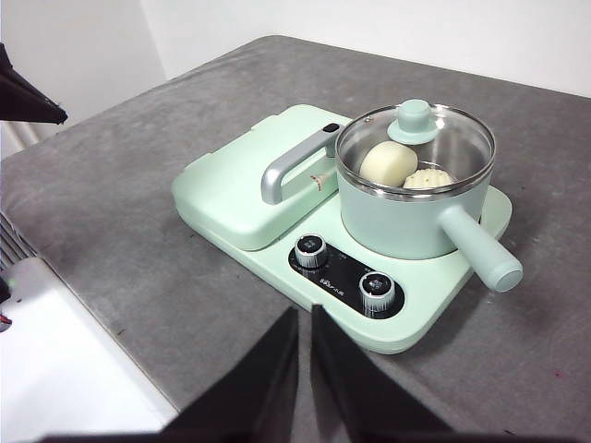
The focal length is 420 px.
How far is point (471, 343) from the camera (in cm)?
40.9
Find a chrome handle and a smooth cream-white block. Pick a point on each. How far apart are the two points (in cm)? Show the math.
Chrome handle: at (325, 137), depth ≈ 48.3 cm
Smooth cream-white block: at (391, 161), depth ≈ 44.6 cm
Offset in the image plane ≈ 7.6 cm
Depth offset = 48.3 − 44.6 = 3.7 cm
Distance = √(offset in the image plane² + depth offset²) = √(7.6² + 3.7²) = 8.5 cm
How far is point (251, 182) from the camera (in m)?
0.497
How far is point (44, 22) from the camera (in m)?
1.296
